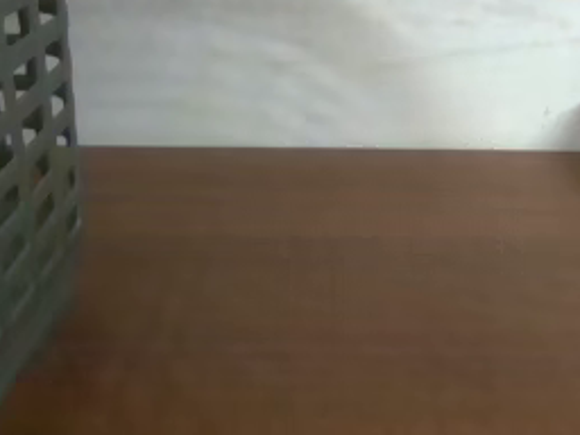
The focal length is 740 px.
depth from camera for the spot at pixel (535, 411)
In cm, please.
About 34.1 cm.
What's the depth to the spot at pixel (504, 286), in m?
About 0.437 m.
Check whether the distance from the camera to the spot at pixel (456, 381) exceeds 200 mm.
Yep.
